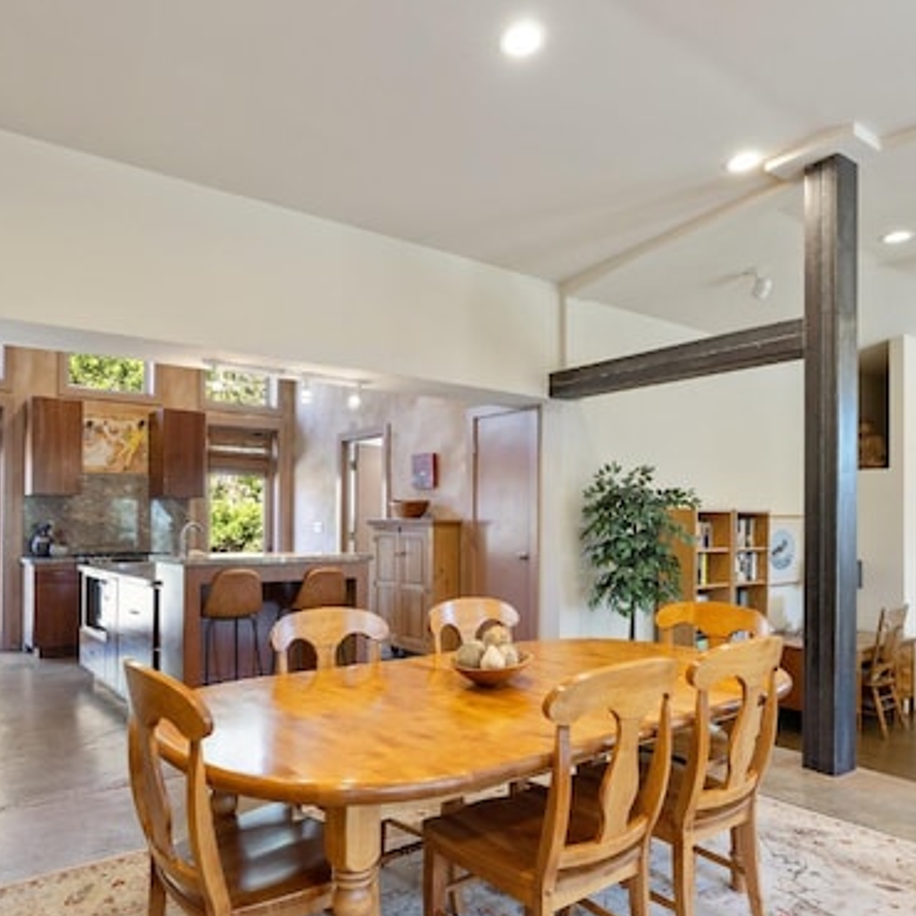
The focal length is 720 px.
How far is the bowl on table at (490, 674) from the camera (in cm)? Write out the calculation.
Opposite edges: (453, 667), (526, 664)
Physical size ≈ 22.8 cm
Apparent size = √((526 - 453)² + (667 - 664)²) = 73 px
Distance from the camera = focal length × physical size / apparent size = 720 × 22.8 / 73 = 224.9 cm
